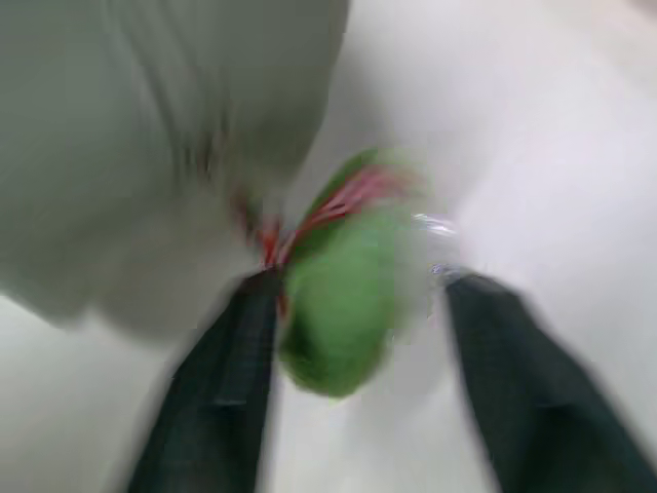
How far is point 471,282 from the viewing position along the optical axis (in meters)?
0.089

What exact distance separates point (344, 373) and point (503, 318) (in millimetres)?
40

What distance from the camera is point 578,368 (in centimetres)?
6.6

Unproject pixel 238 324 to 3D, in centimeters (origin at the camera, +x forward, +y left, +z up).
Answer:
(7.3, 1.5, -1.4)

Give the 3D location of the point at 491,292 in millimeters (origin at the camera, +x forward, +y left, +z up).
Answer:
(82, -34, -9)

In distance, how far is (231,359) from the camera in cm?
6.6

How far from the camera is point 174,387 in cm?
6.4

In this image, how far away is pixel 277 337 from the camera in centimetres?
7.8

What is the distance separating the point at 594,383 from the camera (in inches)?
2.56

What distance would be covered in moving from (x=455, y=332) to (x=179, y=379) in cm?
5.9

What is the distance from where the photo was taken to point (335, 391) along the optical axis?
10.0cm

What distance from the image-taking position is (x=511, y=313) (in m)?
0.075

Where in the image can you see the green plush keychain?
[344, 298]
